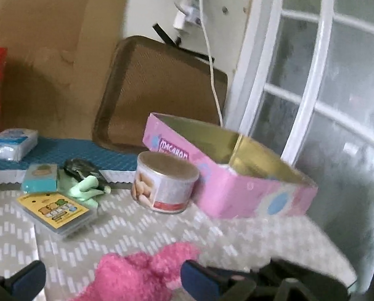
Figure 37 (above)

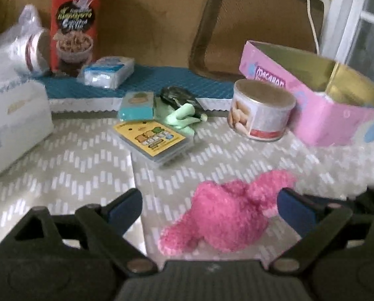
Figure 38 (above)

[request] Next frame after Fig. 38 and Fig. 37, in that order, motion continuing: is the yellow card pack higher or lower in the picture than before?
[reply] lower
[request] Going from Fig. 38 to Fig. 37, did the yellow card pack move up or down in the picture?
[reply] down
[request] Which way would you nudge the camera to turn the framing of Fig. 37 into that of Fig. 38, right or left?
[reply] left
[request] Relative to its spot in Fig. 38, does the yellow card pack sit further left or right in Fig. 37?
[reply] left
